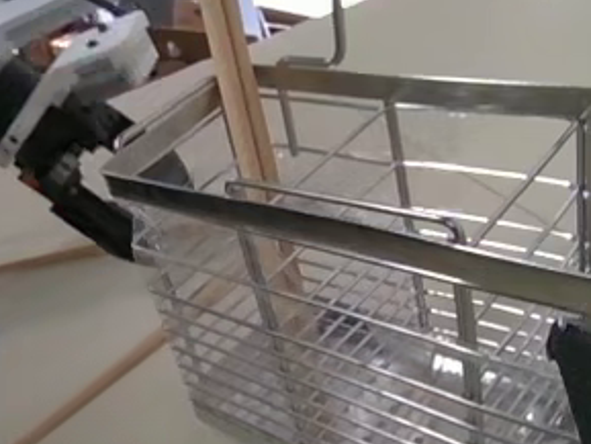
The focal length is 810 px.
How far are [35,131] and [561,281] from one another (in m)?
0.31

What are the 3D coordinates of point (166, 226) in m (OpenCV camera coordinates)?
(-0.045, 0.001, 0.284)

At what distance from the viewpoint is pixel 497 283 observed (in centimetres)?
19.6

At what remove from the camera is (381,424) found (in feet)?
1.00

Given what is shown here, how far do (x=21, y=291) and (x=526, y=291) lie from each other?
40.5 cm

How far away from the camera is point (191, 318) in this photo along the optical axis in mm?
316

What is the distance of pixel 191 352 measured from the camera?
0.33 m

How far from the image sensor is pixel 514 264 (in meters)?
0.19

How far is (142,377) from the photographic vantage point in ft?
1.40

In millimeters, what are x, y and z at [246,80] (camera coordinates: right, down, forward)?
(-20, -54, 322)

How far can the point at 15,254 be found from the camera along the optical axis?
0.56 metres

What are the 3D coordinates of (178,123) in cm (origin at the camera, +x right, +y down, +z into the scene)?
(-4.4, -3.7, 30.5)

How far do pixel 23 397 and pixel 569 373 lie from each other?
1.252 ft

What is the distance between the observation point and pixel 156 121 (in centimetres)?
29.5

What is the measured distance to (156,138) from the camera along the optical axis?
0.29 m
